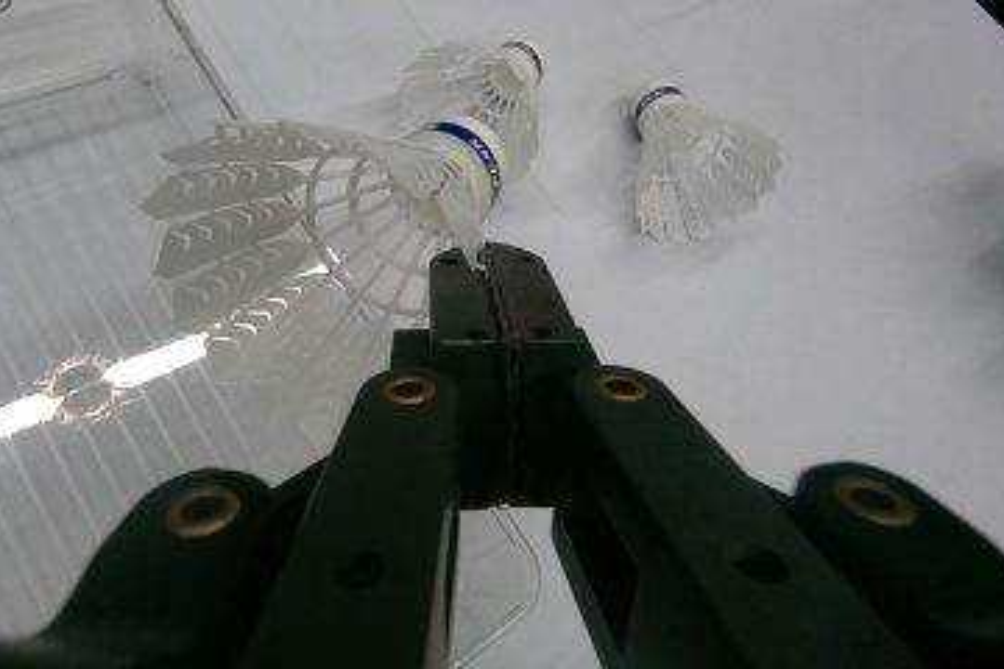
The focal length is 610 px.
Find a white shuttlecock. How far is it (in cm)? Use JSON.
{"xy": [709, 165], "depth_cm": 28.7}
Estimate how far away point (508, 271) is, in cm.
11.4
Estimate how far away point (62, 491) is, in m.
0.19
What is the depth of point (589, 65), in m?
0.32
